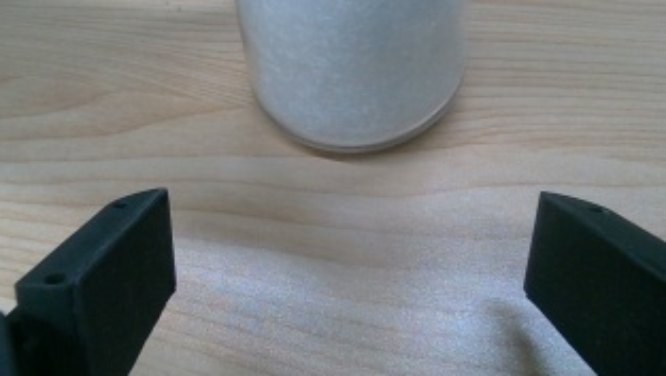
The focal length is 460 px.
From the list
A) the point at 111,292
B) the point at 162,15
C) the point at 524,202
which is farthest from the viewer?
the point at 162,15

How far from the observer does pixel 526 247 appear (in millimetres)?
141

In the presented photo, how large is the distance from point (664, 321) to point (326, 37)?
0.098 meters

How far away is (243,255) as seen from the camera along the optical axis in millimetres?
145

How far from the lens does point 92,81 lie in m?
0.198

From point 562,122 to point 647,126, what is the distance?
1.09 inches

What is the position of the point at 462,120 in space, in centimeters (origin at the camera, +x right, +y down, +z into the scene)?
(4.8, -2.5, 17.2)

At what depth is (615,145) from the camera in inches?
6.36

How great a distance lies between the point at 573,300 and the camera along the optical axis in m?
0.088

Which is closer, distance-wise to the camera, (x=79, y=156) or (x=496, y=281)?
(x=496, y=281)

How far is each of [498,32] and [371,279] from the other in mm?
127

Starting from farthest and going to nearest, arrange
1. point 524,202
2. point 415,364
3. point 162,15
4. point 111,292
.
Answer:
point 162,15 > point 524,202 > point 415,364 > point 111,292

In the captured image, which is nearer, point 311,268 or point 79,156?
point 311,268

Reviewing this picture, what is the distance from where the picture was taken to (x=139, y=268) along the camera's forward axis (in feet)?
0.251

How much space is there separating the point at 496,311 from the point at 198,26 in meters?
0.179

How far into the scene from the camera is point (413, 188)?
6.15 inches

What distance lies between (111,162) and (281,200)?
69 millimetres

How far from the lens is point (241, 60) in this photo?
20.0 cm

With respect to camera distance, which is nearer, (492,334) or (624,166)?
(492,334)

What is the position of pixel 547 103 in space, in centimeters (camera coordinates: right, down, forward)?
(7.9, -3.2, 17.5)

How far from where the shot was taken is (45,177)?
0.168 meters

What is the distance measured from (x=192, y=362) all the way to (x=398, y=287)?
0.202 feet

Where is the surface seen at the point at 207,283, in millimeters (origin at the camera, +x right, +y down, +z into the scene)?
(-38, 29, 140)
